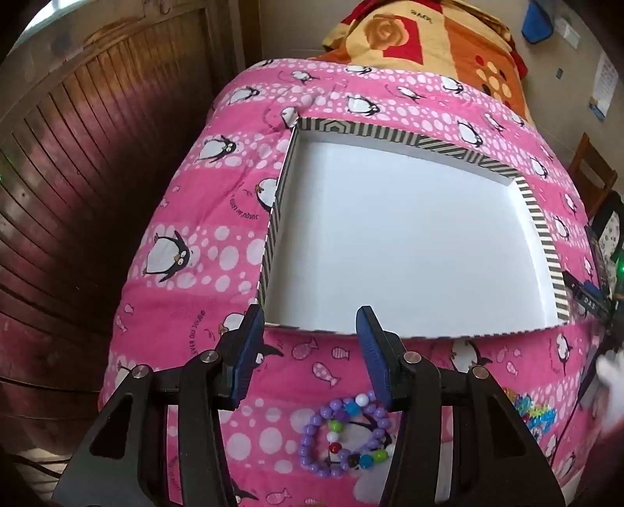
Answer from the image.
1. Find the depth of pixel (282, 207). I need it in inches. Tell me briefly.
Pixel (282, 207) appears at a camera distance of 8.1 in.
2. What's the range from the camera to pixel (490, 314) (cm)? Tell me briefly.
The estimated depth of pixel (490, 314) from the camera is 18.2 cm.
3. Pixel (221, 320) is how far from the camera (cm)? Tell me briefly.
The range from the camera to pixel (221, 320) is 17.8 cm.
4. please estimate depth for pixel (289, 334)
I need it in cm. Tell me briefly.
The camera sees pixel (289, 334) at a depth of 17.7 cm.
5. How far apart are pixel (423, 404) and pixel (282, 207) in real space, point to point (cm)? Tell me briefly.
A straight line from pixel (423, 404) to pixel (282, 207) would be 18.3 cm long.
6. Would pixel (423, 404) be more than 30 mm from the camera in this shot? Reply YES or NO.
YES
